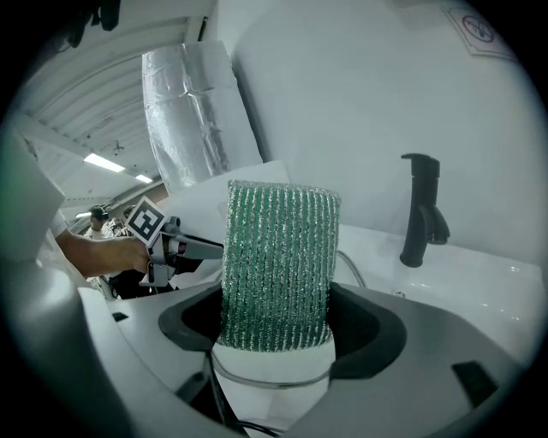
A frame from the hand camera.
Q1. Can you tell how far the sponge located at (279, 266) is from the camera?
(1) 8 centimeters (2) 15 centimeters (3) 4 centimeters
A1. 1

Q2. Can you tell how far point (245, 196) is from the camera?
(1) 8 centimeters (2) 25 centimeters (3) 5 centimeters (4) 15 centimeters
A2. 1

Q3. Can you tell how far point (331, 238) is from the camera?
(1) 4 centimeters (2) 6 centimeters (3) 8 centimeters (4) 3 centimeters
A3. 3

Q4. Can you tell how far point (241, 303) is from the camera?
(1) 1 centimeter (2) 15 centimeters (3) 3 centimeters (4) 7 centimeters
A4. 4

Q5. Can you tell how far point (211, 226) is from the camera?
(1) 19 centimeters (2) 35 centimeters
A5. 2

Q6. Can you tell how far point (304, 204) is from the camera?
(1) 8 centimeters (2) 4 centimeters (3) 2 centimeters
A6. 1

